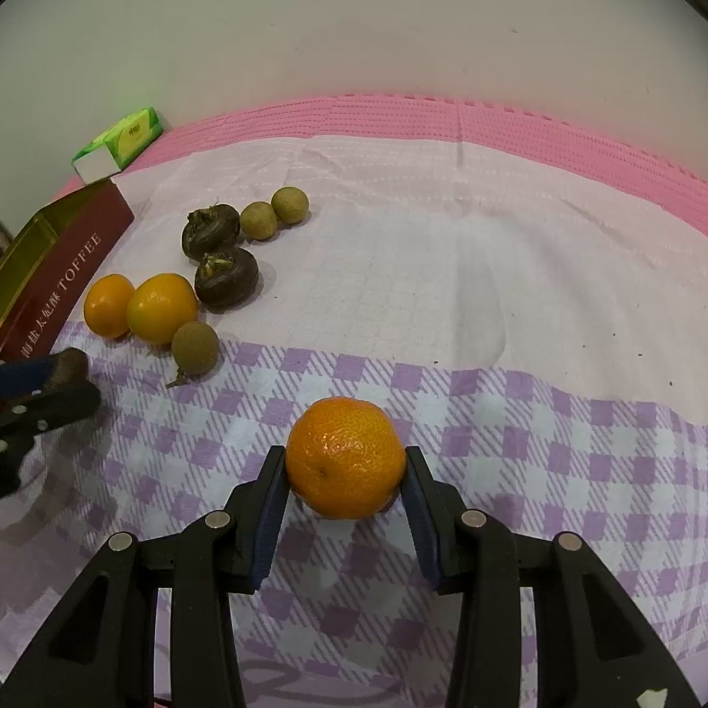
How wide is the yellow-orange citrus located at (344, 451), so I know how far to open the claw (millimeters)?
38
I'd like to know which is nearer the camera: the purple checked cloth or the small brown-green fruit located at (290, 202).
purple checked cloth
